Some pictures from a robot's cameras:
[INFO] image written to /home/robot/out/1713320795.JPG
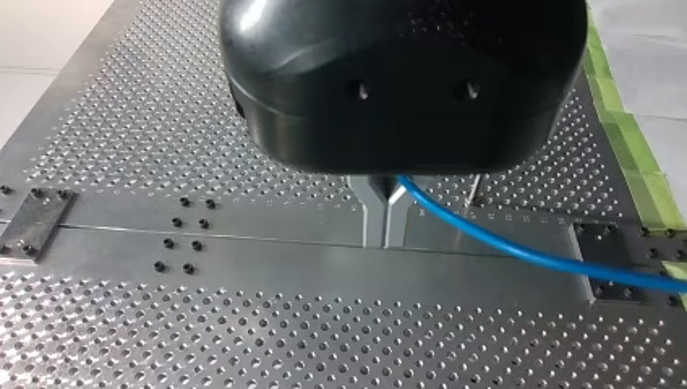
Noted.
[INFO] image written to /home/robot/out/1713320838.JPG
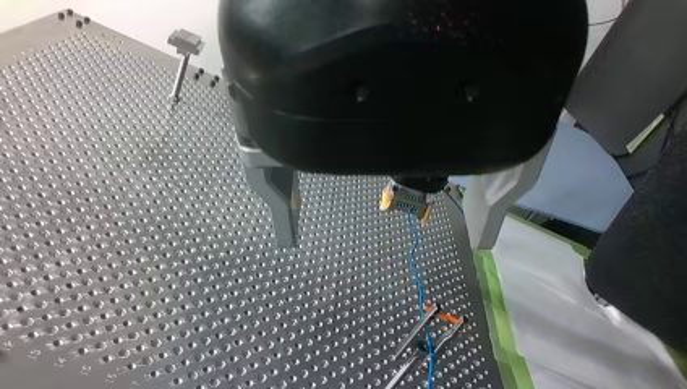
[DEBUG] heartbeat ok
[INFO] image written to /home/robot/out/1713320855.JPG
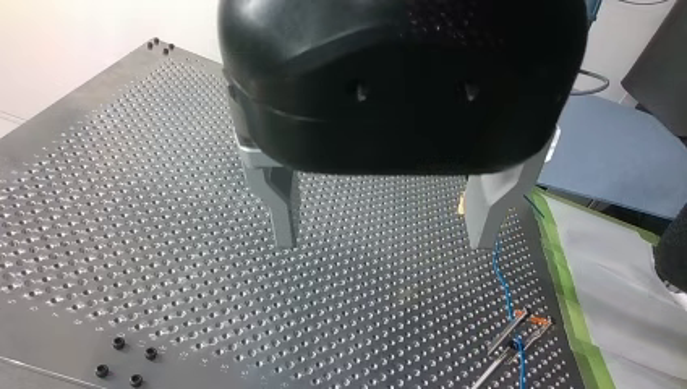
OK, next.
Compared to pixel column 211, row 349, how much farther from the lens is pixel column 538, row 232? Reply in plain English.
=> Along the optical axis, pixel column 538, row 232 lies beyond pixel column 211, row 349 by 425 mm.
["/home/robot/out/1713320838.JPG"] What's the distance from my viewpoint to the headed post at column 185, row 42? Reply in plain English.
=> The z-distance from the camera to the headed post at column 185, row 42 is 710 mm.
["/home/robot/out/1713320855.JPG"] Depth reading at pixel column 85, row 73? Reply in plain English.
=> Relative to the camera, pixel column 85, row 73 sits at a depth of 1502 mm.
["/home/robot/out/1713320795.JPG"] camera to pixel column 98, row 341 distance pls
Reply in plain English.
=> Measured from the camera, pixel column 98, row 341 is 464 mm away.
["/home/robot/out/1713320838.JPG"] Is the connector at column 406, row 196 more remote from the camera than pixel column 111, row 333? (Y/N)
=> Y
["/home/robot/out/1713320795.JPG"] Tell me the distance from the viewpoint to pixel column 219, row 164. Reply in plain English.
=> The range from the camera to pixel column 219, row 164 is 618 mm.
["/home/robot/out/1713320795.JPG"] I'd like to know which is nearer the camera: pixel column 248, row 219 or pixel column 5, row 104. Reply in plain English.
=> Of pixel column 248, row 219 and pixel column 5, row 104, the one in front from the camera's view is pixel column 248, row 219.
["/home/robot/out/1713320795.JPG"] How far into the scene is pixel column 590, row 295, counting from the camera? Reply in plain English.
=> The depth at pixel column 590, row 295 is 503 mm.
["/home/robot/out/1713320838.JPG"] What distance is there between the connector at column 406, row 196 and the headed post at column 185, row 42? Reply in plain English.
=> distance from the connector at column 406, row 196 to the headed post at column 185, row 42 is roughly 420 mm
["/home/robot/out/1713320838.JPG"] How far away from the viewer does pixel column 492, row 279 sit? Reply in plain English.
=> Pixel column 492, row 279 appears at a camera distance of 791 mm.
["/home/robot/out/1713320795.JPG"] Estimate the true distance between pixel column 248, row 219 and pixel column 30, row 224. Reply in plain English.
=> Going straight from pixel column 248, row 219 to pixel column 30, row 224 covers 237 mm.
